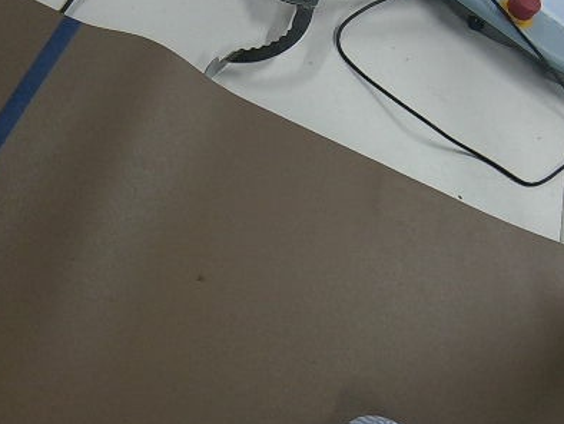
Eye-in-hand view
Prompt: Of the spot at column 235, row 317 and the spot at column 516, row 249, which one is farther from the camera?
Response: spot at column 516, row 249

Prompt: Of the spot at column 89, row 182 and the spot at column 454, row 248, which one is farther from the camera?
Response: spot at column 454, row 248

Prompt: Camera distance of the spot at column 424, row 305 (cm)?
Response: 37.1

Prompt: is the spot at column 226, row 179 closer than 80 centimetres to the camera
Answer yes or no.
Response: yes

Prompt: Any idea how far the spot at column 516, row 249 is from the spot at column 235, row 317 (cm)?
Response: 18.8

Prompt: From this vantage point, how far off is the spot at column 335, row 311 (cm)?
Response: 35.0

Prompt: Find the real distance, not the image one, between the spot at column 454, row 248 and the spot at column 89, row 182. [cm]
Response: 21.2

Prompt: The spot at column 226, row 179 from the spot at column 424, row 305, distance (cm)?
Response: 13.0

